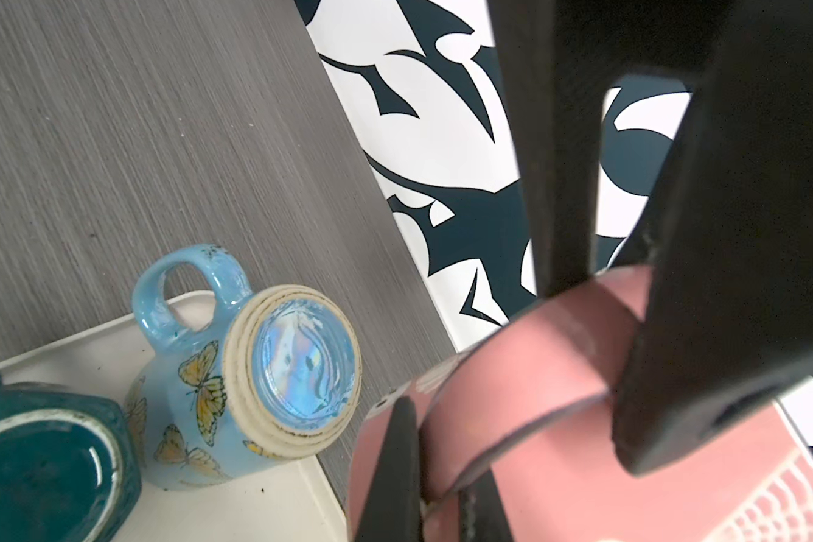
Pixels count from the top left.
**Question:** Range to the mug at (242,397) in cm?
**Answer:** 18.8 cm

**Question:** For a two-finger grasp, how wide is the mug at (242,397) in cm?
**Answer:** 12.9 cm

**Question:** distance camera the tray at (263,527)
(in cm)
**Answer:** 27.5 cm

